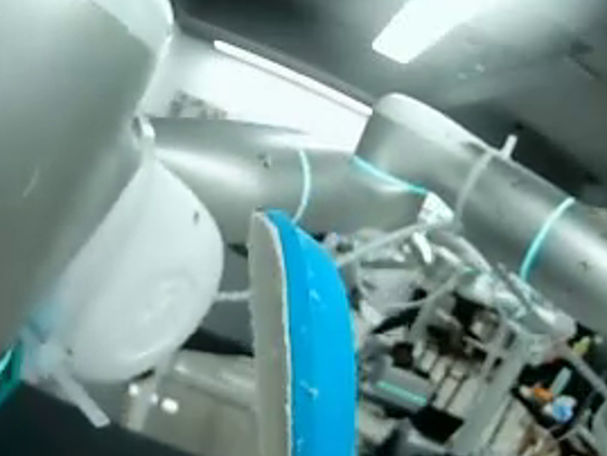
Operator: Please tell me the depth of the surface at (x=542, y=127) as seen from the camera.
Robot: Roughly 408.4 cm.
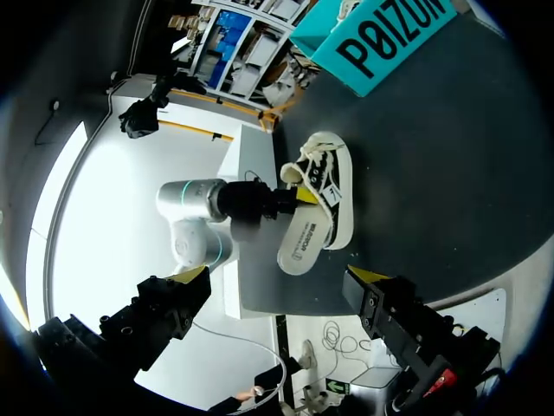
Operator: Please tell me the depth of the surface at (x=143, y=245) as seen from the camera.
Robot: Roughly 126.7 cm.
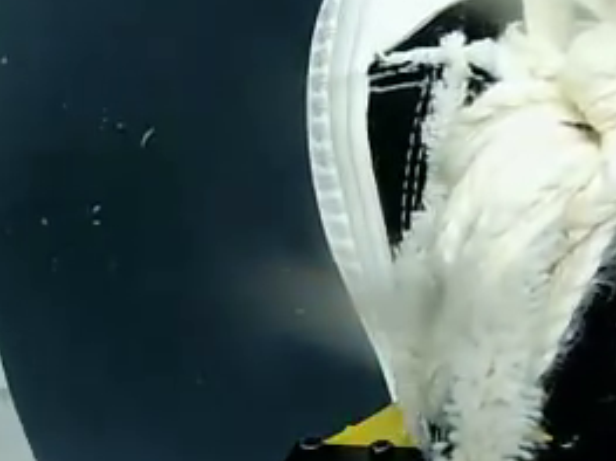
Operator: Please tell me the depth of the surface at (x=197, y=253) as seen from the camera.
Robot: Roughly 35.7 cm.
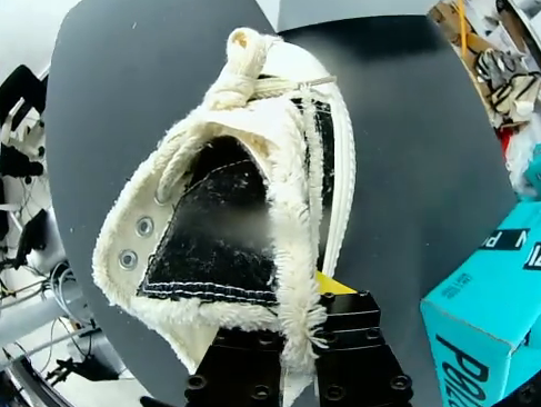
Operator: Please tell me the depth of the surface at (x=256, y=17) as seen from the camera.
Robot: Roughly 23.8 cm.
